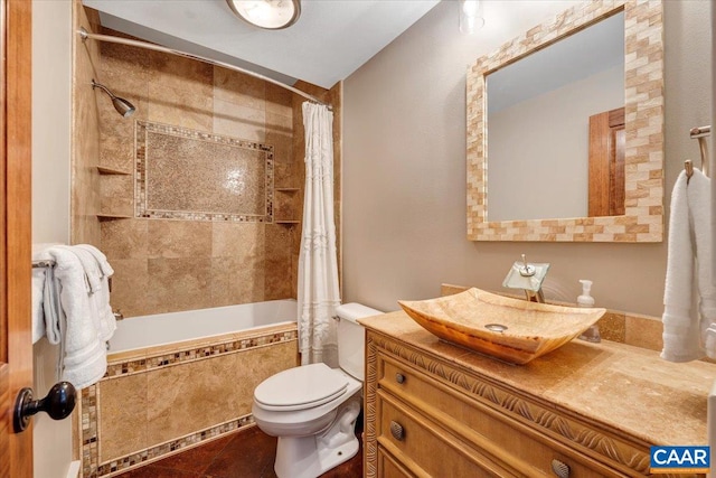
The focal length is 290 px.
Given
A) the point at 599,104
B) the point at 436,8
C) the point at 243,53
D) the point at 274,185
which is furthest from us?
the point at 274,185

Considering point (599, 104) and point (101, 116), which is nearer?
point (599, 104)

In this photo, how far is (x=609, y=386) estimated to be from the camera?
66 centimetres

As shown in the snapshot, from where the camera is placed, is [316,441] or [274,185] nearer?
[316,441]

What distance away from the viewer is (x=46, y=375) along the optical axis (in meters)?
0.98

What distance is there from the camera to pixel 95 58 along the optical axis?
1882 mm

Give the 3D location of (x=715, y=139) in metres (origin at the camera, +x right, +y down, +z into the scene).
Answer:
(0.47, -0.13, 0.39)

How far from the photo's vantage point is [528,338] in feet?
2.23

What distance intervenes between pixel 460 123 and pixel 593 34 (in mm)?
532

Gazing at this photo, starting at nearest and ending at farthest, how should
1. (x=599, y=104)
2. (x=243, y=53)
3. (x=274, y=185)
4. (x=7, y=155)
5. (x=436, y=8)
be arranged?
1. (x=7, y=155)
2. (x=599, y=104)
3. (x=436, y=8)
4. (x=243, y=53)
5. (x=274, y=185)

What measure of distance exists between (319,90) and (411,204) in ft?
4.76

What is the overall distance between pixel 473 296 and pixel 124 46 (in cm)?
287

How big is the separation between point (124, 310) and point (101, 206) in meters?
0.76

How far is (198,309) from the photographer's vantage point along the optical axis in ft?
7.94

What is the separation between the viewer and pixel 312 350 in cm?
212

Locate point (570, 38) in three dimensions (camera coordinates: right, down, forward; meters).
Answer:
(0.76, -0.72, 1.06)

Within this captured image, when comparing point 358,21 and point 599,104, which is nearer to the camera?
point 599,104

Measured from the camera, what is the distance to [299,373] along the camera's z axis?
1632 millimetres

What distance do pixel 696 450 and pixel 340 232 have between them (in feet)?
6.41

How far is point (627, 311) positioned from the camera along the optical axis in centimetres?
94

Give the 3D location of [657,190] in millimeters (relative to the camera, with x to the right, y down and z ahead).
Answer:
(879, -141, 862)

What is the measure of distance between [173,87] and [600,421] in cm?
301

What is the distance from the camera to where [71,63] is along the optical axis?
1368mm
